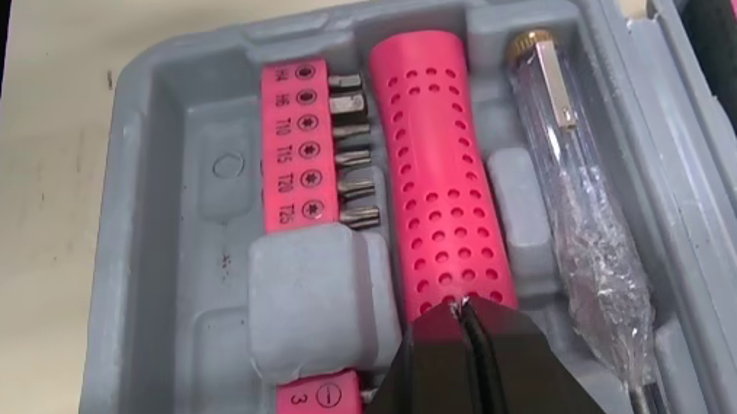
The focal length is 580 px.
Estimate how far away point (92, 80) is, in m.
0.164
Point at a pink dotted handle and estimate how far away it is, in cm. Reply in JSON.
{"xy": [452, 253], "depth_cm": 10.9}
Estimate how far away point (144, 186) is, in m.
0.124
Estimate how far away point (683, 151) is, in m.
0.115
